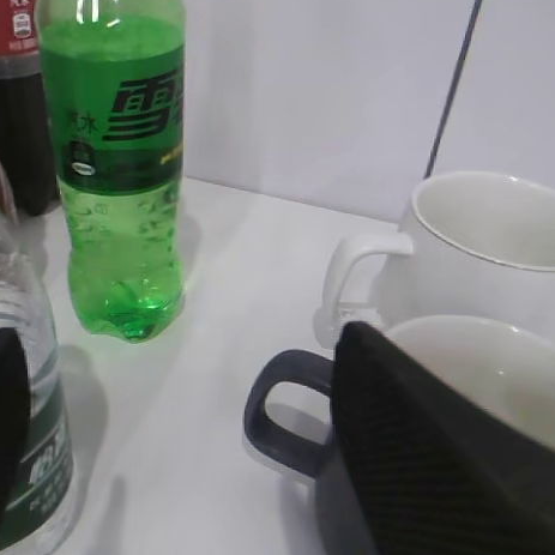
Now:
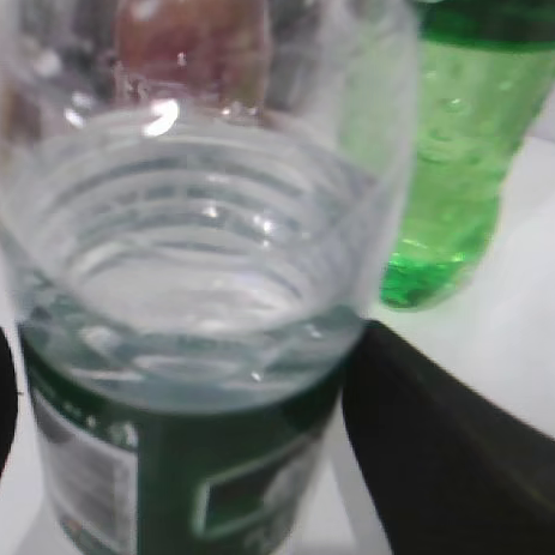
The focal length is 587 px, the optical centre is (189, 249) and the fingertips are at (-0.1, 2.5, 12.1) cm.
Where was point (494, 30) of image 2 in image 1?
[124, 185]
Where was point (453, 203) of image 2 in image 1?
[148, 272]
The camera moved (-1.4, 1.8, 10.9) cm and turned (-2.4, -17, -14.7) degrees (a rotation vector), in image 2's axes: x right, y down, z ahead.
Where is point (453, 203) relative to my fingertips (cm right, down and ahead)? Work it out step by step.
In image 1: (148, 272)
Lens distortion: small
Corrected for the turn = (148, 272) rotated by (2.4, 17, 14.7) degrees = (321, 259)
Shift in x = 321 - 453 = -132 px
Pixels from centre = 321 - 189 = 132 px
Depth = (focal length * move right - pixels from centre * move ahead) / shift = (587 * (-1.4) - 132 * 10.9) / (-132) = (-821.8 - 1438.8) / (-132) = -2260.6 / (-132) = 17.1 cm
Right of the camera = (x - centre x) * depth / focal length = (453 - 189) * 17.1 / 587 = 7.7 cm
Down from the camera = (y - centre y) * depth / focal length = (203 - 249) * 17.1 / 587 = -1.3 cm
From the fingertips = (right, down, depth) - fingertips = (7.7, -1.3, 17.1) - (-0.1, 2.5, 12.1) = (7.8, -3.8, 5.0) cm
Would closing now pinch that exact spot? no
